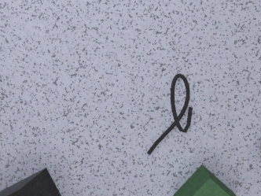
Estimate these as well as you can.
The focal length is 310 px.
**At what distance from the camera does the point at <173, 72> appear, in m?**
0.339

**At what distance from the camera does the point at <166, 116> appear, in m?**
0.342

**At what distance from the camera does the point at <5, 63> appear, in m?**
0.352

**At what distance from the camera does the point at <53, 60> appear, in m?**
0.348

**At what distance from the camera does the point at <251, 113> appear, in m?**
0.335

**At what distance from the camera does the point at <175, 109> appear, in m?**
0.338

